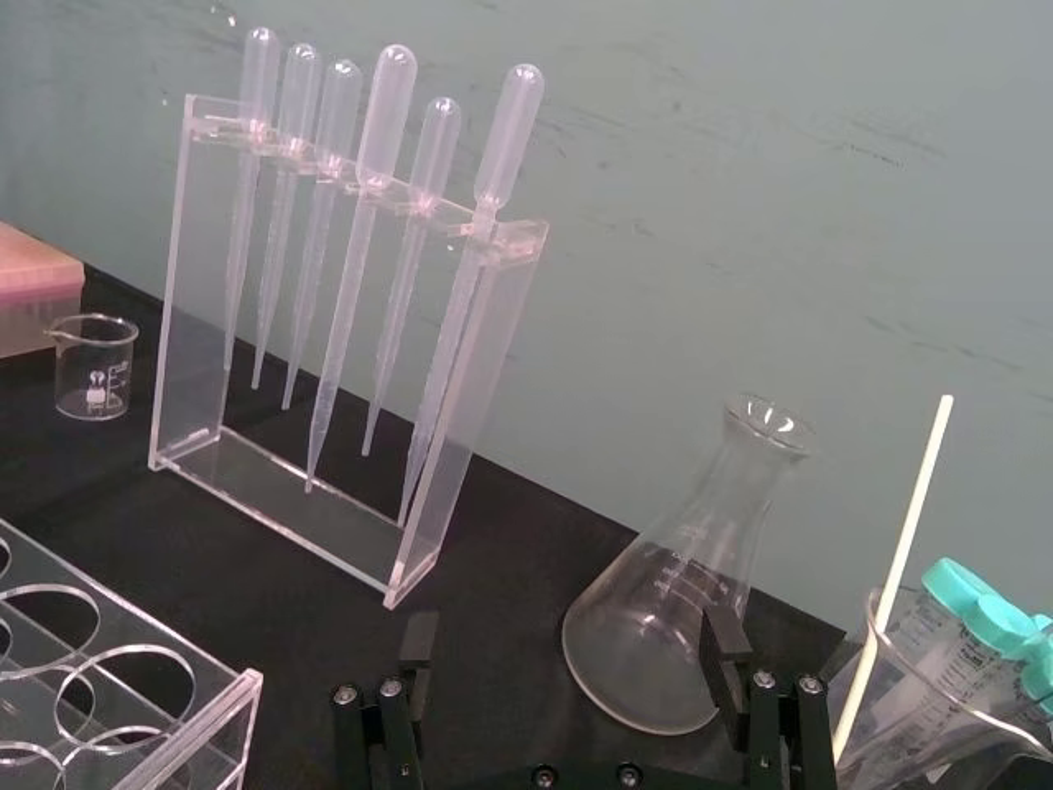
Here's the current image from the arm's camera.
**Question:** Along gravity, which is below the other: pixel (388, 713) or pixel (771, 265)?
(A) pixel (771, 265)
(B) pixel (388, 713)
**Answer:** (B) pixel (388, 713)

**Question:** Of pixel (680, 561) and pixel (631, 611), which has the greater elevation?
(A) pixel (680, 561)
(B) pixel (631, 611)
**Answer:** (A) pixel (680, 561)

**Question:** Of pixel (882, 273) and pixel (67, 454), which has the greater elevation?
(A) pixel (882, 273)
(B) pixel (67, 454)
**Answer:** (A) pixel (882, 273)

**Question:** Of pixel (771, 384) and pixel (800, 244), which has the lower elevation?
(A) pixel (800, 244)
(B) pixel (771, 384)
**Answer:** (B) pixel (771, 384)

